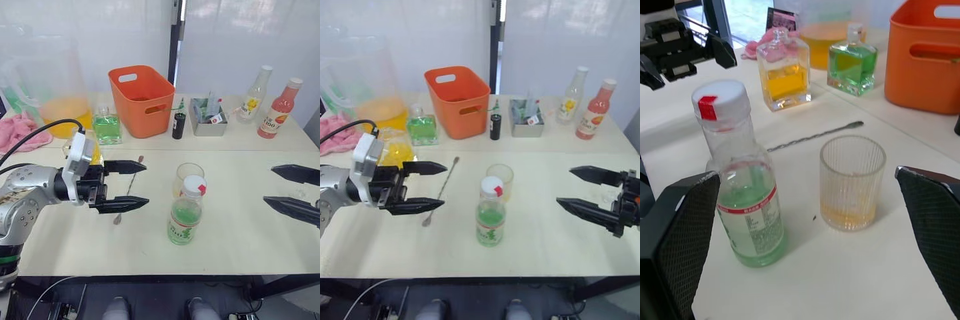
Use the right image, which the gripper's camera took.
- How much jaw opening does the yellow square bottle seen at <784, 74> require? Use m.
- Roughly 0.095 m.
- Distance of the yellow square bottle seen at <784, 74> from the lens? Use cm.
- Roughly 49.3 cm.
